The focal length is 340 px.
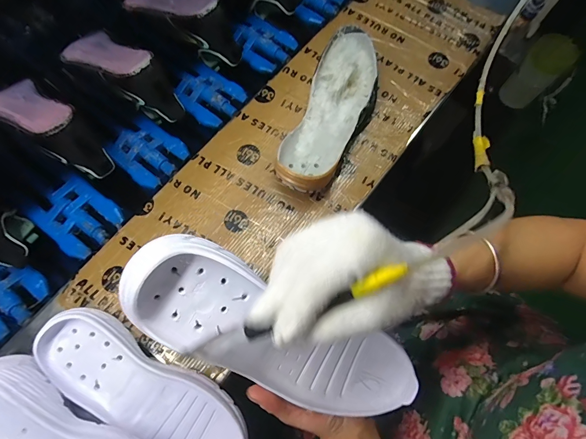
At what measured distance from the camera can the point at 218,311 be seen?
28.3cm

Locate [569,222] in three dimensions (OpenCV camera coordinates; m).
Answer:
(0.276, 0.003, 0.342)

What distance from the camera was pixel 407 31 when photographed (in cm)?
57.8

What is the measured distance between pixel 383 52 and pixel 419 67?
6.3 centimetres

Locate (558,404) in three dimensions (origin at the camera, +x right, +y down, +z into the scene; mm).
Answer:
(170, 118, 219)

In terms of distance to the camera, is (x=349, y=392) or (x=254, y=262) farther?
(x=254, y=262)

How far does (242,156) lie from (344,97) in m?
0.173

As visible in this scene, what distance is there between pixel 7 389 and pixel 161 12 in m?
0.540

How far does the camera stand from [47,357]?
1.269 ft

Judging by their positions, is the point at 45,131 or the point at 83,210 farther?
the point at 83,210

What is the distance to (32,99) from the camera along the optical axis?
479mm

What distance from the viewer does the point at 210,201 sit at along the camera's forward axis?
0.478m

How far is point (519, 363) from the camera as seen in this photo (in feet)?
1.203

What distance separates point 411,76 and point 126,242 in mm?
496

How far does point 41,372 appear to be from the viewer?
369mm

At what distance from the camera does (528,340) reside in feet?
1.345

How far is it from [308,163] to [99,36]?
0.392 m

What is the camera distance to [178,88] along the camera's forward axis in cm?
58.1

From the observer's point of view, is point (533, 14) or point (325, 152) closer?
point (325, 152)

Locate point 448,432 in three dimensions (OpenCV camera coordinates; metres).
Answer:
(0.160, 0.220, 0.354)

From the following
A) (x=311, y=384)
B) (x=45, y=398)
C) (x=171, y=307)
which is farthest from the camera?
(x=45, y=398)

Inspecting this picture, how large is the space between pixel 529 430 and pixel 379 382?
0.403 ft

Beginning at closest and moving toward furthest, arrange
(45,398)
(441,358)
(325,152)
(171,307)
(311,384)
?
(171,307) < (311,384) < (45,398) < (441,358) < (325,152)
